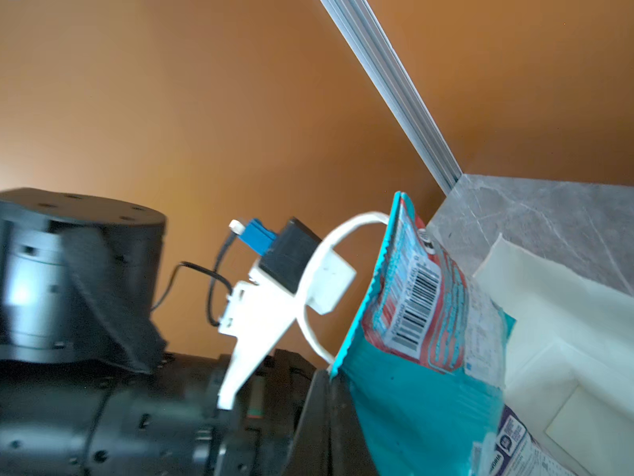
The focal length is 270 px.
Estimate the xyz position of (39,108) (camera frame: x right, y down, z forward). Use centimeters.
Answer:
(-34.0, -15.0, 34.0)

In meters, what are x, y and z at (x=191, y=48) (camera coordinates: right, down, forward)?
(-0.179, -0.255, 0.383)

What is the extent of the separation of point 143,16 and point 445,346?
1.609 ft

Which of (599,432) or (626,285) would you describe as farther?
(626,285)

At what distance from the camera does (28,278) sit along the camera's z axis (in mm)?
108

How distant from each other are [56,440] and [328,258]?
0.451 ft

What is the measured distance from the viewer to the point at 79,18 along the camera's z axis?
33.3cm

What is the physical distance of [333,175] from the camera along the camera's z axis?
1.702 feet

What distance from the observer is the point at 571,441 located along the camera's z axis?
284mm

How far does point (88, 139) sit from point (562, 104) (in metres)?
0.642

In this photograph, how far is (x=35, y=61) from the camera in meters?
0.328

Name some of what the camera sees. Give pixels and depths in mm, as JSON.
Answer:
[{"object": "held teal packet", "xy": [410, 392], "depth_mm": 99}]

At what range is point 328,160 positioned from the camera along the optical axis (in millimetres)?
506

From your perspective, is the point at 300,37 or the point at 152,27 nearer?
the point at 152,27

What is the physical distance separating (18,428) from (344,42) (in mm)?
557

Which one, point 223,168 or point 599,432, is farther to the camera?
point 223,168

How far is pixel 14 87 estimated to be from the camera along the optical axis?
0.327 m

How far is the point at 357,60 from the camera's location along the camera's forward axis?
1.577 ft
